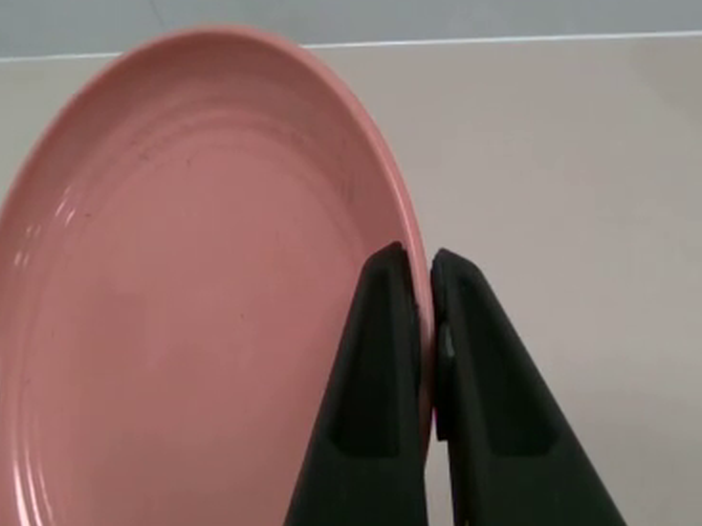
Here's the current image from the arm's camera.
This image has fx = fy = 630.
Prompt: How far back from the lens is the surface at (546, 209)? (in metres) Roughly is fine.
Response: 0.44 meters

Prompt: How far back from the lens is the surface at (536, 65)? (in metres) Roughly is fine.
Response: 0.58 meters

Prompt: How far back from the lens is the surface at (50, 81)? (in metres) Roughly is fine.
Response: 0.82 meters

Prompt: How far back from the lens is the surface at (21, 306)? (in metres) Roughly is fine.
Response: 0.19 meters

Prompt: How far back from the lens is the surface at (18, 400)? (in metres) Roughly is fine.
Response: 0.19 meters

